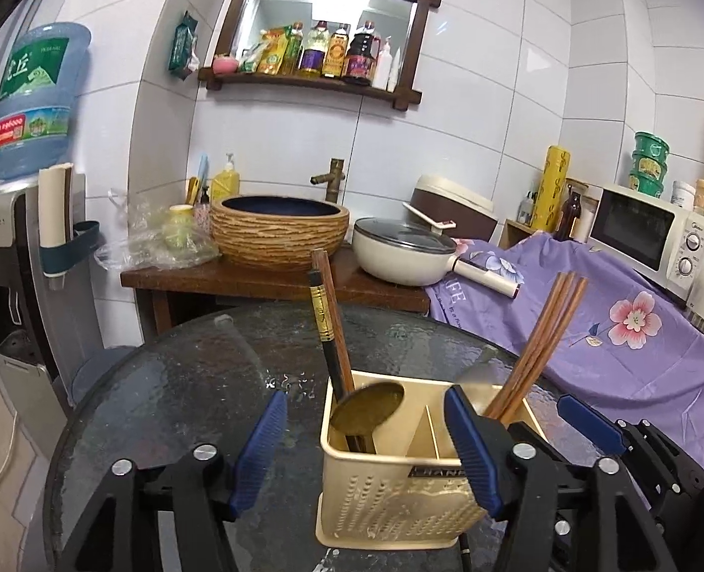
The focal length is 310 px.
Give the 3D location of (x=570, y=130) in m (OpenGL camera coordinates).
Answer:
(0.943, 0.716, -0.979)

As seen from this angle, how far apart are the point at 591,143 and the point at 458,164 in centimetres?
60.1

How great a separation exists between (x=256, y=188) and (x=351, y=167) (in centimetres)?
34.7

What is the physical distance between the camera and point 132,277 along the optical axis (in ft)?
2.06

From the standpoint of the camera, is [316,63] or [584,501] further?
[316,63]

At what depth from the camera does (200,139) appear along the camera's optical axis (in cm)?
92.7

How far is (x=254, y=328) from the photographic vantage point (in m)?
0.51

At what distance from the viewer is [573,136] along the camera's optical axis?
38.05 inches

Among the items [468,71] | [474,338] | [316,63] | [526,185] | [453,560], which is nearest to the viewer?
[453,560]

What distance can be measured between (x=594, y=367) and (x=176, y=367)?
2.804ft

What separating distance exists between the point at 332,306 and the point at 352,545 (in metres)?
0.21

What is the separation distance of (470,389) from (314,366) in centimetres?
28.7

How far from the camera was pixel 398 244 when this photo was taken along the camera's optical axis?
715 millimetres

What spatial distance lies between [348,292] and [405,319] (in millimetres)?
151

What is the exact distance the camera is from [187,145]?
0.91 m

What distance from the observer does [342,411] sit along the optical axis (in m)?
0.16

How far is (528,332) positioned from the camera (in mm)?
665

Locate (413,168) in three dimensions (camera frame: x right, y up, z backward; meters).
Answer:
(0.223, 0.441, -1.074)

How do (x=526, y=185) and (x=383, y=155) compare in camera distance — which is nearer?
(x=383, y=155)

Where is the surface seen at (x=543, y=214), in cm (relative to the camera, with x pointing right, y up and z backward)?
(73.4, 29.3, -100.6)

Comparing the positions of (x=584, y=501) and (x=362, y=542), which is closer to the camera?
(x=584, y=501)

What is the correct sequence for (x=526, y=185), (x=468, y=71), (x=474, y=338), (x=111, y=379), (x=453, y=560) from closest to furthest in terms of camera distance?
(x=453, y=560)
(x=111, y=379)
(x=474, y=338)
(x=468, y=71)
(x=526, y=185)

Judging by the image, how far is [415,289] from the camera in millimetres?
793
